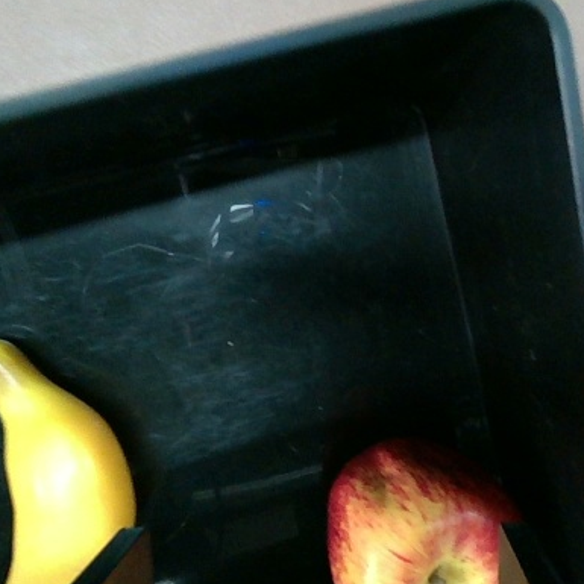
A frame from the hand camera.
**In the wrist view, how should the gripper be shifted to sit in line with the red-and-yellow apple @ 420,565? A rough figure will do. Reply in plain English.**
Jog 0.03 metres to the right and 0.02 metres down.

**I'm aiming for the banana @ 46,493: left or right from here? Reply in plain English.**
My answer: left.

